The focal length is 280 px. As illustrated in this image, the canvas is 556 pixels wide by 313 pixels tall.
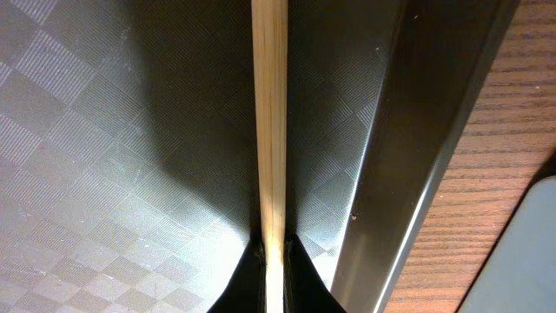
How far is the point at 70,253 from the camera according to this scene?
93 mm

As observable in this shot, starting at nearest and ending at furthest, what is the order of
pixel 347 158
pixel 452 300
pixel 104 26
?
pixel 104 26 → pixel 347 158 → pixel 452 300

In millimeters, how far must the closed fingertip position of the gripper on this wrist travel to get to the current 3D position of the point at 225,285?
27

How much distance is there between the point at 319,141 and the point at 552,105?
2.60 inches

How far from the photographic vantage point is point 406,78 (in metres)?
0.07

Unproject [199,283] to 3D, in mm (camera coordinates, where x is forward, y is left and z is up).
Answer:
(106, 29, -49)

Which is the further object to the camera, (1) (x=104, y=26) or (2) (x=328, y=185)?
(2) (x=328, y=185)

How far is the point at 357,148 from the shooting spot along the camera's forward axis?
0.08 meters

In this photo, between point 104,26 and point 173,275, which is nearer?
point 104,26

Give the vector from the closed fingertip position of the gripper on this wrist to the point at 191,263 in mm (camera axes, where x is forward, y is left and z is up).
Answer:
(5, 30, -4)

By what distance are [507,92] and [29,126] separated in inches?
4.92

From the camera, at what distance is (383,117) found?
0.248ft

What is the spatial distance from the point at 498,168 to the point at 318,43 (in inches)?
2.82

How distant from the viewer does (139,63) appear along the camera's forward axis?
0.07 meters

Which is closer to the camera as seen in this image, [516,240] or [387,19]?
[387,19]

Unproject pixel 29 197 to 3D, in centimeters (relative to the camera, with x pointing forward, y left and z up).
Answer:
(8.1, 7.1, -1.2)

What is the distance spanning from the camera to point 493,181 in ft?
0.30

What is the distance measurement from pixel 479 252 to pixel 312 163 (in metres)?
0.08

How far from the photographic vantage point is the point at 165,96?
0.07m

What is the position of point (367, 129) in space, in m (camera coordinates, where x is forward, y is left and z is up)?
(0.077, -0.025, 0.007)

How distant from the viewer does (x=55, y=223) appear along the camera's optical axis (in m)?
0.09

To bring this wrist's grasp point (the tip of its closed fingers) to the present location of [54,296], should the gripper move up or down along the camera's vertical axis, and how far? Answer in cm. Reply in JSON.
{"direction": "down", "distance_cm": 1.8}

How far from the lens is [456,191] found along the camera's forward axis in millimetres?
93

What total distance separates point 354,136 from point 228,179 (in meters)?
0.04

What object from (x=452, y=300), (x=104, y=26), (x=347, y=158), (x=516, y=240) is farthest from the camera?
(x=452, y=300)

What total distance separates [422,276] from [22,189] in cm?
14.3

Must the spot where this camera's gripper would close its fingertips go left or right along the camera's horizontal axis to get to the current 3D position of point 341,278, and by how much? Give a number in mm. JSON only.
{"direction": "right", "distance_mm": 26}
